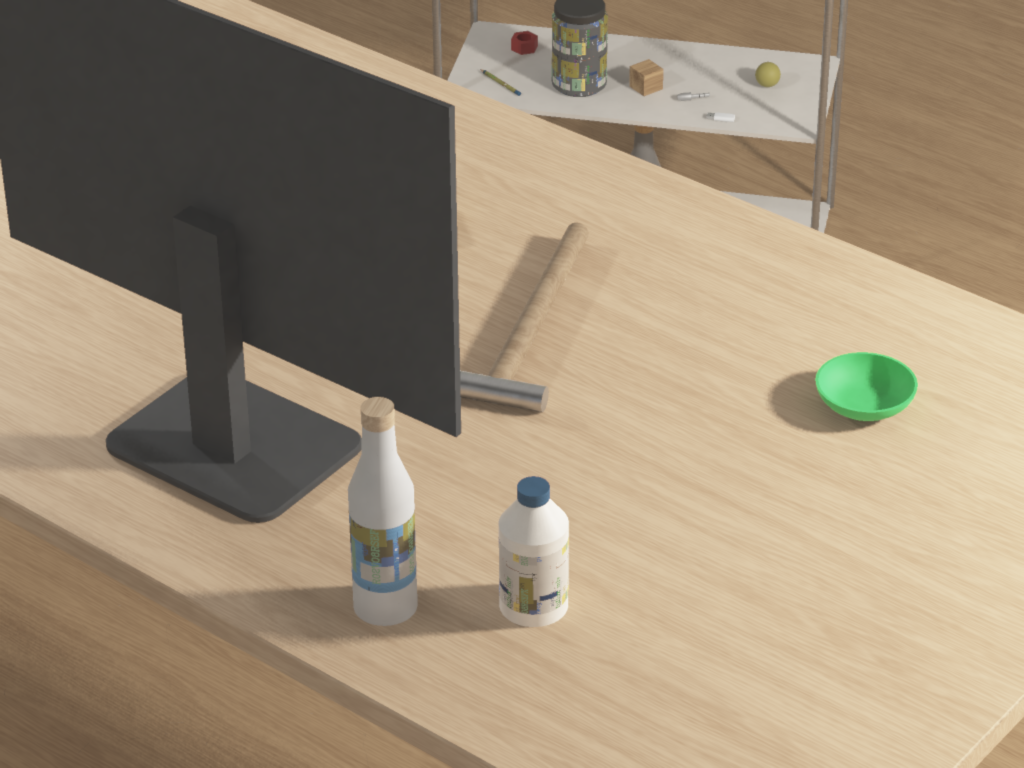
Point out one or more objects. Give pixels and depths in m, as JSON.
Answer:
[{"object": "monitor", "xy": [239, 227], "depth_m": 2.763}]

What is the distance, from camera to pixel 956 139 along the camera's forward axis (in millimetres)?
4997

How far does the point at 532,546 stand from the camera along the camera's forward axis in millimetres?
2664

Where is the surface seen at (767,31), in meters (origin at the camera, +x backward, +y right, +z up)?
(-5.299, 0.461, 0.636)

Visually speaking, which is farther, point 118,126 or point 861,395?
point 861,395

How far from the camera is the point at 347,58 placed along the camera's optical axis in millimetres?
3568

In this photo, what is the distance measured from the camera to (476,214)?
328.6 centimetres

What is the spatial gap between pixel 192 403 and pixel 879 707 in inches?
29.50

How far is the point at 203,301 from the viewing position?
2808mm

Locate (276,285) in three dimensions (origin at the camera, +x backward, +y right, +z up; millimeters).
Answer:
(-2772, -222, 93)

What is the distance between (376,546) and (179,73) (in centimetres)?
47.2

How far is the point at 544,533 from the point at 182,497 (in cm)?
41.4

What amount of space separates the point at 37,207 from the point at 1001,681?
1060 millimetres

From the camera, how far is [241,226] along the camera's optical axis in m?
2.760

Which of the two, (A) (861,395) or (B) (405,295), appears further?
(A) (861,395)

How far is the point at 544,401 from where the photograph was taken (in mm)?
2983

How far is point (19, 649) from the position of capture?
12.990ft

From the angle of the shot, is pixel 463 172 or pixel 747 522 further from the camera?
pixel 463 172
